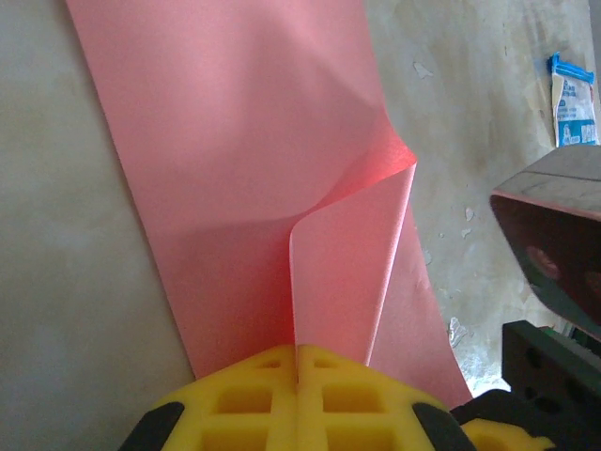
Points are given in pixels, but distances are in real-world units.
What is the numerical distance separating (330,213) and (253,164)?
30 millimetres

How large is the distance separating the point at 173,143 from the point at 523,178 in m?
0.081

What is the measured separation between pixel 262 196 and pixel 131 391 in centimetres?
5.2

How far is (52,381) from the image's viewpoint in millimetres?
64

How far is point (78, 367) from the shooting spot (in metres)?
0.066

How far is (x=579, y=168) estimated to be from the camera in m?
0.076

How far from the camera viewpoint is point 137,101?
0.247 ft

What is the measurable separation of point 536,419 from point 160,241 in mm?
105

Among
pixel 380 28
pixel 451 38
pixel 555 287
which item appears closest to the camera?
pixel 555 287

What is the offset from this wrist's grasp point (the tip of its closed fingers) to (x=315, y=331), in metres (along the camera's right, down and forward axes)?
(0.005, -0.005, 0.010)

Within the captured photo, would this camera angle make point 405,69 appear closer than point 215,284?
No

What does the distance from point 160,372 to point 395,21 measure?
0.146 meters

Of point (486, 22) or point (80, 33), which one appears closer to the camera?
point (80, 33)

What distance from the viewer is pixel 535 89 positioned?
26.7 cm

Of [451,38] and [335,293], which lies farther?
[451,38]

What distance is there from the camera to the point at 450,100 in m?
0.172

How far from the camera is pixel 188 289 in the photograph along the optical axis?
0.266ft

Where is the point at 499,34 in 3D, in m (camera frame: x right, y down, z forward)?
(0.124, -0.117, 0.221)

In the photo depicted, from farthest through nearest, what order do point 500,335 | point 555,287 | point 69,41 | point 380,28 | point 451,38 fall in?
point 500,335 → point 451,38 → point 380,28 → point 555,287 → point 69,41

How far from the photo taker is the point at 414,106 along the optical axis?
150mm

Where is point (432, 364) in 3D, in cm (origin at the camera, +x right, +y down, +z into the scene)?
(5.6, 5.5, 14.8)

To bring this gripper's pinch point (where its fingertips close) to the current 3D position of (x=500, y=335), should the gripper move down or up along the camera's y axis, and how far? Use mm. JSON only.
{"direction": "down", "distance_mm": 25}

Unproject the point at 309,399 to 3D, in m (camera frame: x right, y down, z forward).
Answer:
(0.003, 0.030, 0.065)

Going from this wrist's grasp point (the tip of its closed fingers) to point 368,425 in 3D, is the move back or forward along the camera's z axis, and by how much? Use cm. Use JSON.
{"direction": "back", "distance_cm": 3.6}

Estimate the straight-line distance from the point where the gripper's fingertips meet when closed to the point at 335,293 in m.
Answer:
0.025

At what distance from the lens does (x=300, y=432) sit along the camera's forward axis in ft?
0.183

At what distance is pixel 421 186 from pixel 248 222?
8.8 cm
